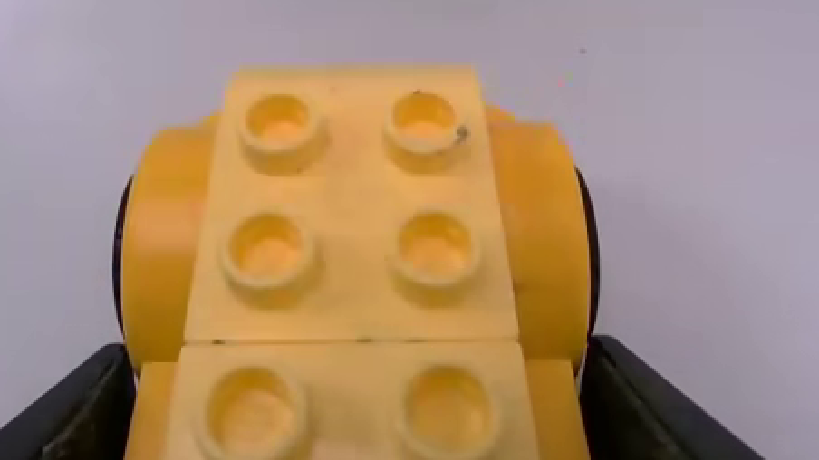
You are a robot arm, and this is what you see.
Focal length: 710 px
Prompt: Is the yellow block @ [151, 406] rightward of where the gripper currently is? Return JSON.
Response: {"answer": false}

